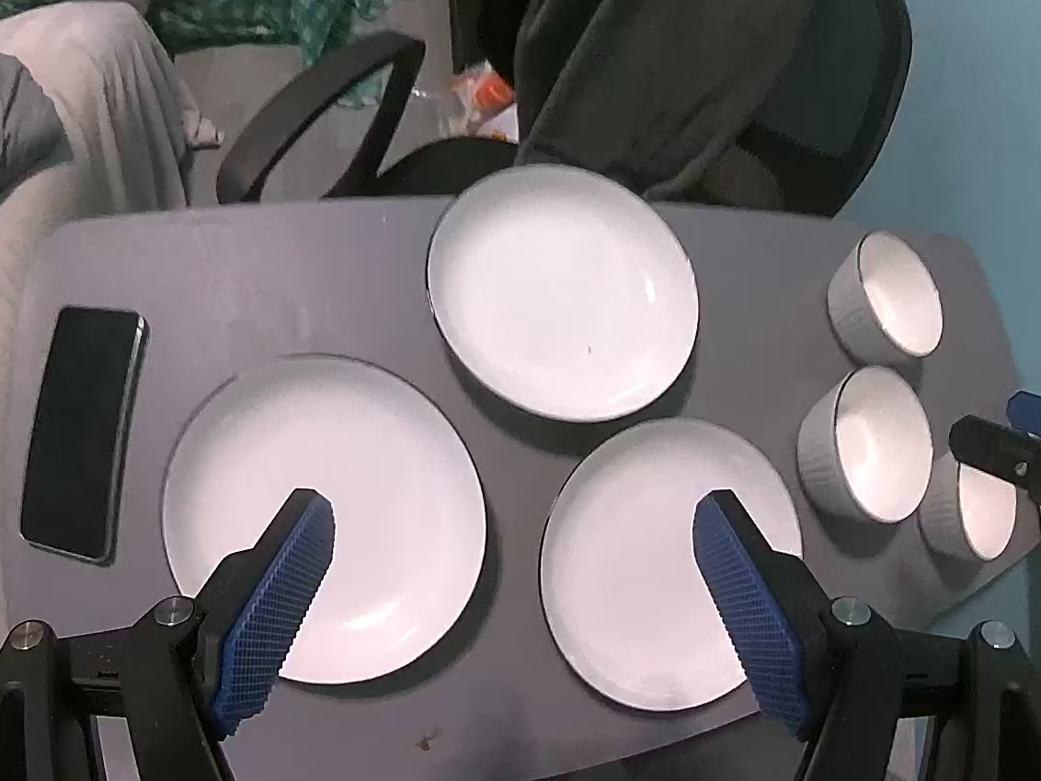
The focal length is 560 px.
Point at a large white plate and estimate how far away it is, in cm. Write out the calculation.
Pixel: (562, 287)
Edge pixels: (444, 216), (682, 369)
Size in pixels = √((682 - 444)² + (369 - 216)²) = 283 px
Real size ≈ 15.9 cm
Depth = focal length × real size / size in pixels = 560 × 15.9 / 283 = 31.5 cm
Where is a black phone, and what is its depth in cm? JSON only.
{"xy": [87, 391], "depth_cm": 25.8}
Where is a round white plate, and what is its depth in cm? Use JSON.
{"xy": [337, 429], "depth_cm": 27.8}
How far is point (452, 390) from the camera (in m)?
0.306
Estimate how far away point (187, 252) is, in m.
0.301
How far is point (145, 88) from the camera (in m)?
0.730
